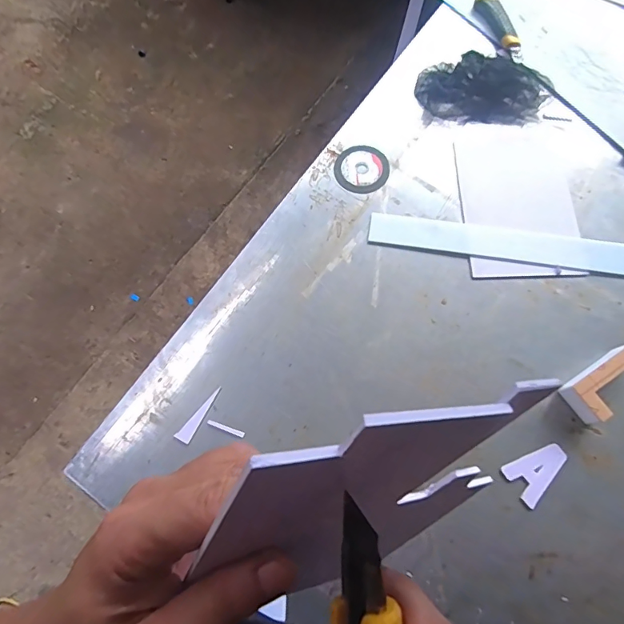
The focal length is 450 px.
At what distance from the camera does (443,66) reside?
2.560 feet

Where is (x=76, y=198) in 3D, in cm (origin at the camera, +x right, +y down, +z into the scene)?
(-87.1, -42.1, 165.2)

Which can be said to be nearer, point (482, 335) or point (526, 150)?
point (482, 335)

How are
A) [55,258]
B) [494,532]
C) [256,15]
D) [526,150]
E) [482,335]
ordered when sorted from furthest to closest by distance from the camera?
[256,15], [55,258], [526,150], [482,335], [494,532]

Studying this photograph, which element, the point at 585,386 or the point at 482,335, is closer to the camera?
the point at 585,386

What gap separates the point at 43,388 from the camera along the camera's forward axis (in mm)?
1460

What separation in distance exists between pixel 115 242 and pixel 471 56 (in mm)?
1277

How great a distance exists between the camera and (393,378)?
0.627 m

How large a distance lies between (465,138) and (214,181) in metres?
1.075

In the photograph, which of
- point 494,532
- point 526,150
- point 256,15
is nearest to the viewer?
point 494,532

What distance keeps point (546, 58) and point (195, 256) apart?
113.3cm

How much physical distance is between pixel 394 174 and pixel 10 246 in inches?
59.83

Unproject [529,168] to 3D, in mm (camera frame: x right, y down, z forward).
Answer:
(354, -234, 729)

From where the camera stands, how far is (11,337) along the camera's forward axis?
154.2cm

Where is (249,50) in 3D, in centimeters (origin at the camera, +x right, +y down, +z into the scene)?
(-25.5, -106.2, 181.9)

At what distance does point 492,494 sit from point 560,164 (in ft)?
1.738

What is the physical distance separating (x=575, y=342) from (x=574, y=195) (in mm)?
243

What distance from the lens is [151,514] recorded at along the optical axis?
16.3cm

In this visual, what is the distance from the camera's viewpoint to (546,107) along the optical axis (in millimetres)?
756

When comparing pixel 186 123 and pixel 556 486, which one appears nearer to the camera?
pixel 556 486

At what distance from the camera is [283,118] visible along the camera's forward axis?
1692 millimetres

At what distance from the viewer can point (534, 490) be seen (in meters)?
0.574

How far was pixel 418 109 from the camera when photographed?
2.532 ft
